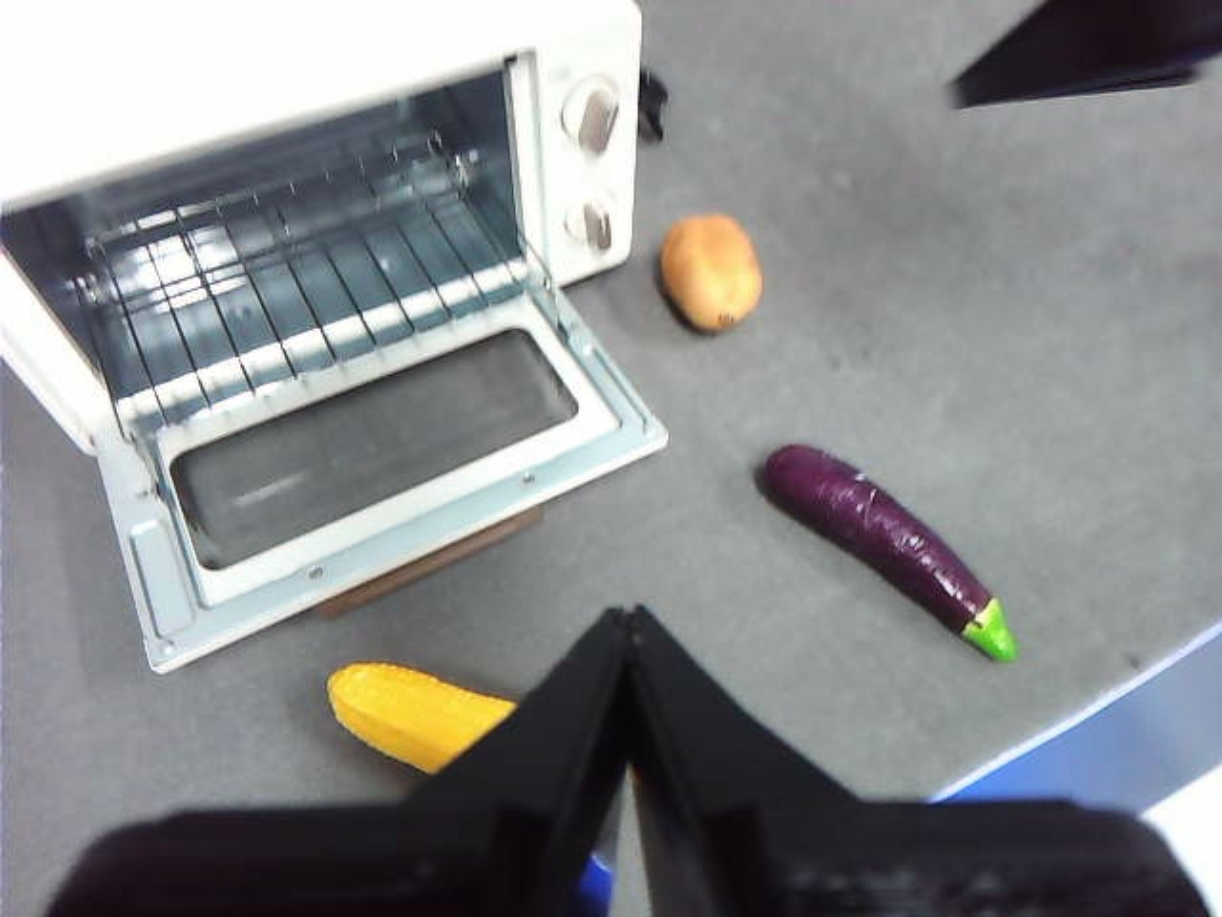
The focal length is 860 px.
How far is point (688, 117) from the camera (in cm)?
73.9
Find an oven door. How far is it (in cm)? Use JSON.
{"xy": [380, 461], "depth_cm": 54.8}
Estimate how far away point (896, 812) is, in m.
0.056
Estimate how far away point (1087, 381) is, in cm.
59.2
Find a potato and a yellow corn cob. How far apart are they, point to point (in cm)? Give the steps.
Potato: at (709, 270), depth ≈ 56.7 cm
Yellow corn cob: at (421, 713), depth ≈ 41.8 cm
Gap across the image ≈ 29.0 cm
Depth gap = 56.7 − 41.8 = 14.9 cm
Distance = √(gap across the image² + depth gap²) = √(29.0² + 14.9²) = 32.6 cm
